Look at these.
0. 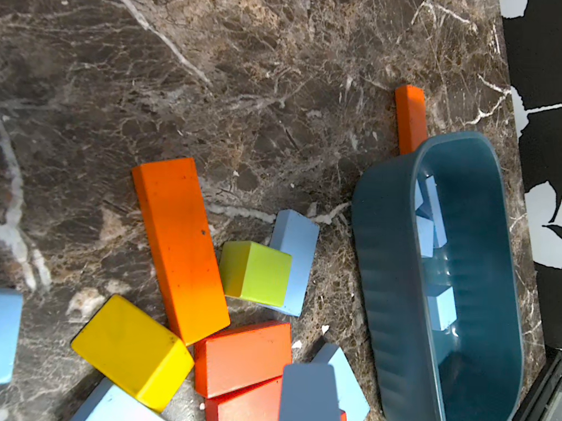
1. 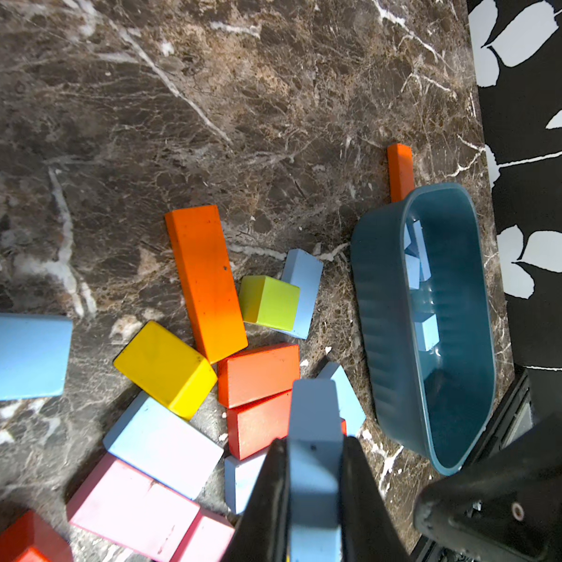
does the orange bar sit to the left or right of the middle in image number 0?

left

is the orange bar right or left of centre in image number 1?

left

